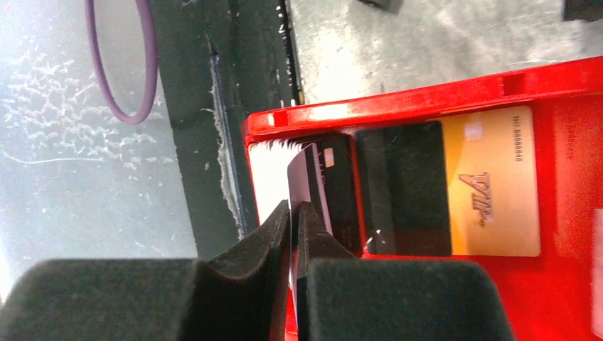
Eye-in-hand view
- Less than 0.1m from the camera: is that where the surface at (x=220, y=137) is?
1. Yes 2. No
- 2
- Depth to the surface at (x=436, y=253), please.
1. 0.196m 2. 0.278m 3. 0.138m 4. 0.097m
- 1
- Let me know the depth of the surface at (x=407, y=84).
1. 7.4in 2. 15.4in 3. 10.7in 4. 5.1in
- 1
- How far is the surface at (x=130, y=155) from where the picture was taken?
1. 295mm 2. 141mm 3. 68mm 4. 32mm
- 1
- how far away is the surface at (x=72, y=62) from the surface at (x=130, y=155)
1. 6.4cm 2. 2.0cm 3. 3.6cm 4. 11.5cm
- 4
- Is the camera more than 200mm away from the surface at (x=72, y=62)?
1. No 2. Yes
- 2
